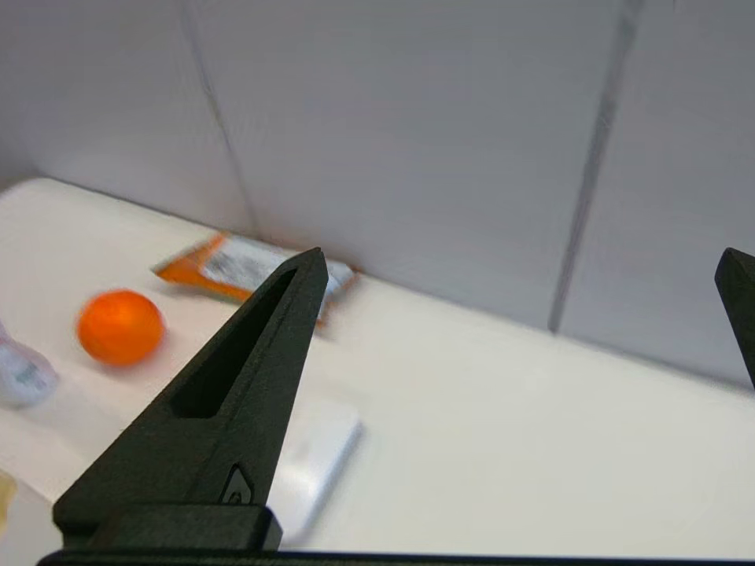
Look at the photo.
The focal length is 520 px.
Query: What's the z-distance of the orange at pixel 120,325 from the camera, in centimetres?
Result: 53.0 centimetres.
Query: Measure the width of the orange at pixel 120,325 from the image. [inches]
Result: 3.3 inches.
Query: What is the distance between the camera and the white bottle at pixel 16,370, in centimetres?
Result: 50.4 centimetres.
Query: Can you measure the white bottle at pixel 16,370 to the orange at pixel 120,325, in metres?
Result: 0.114 metres.
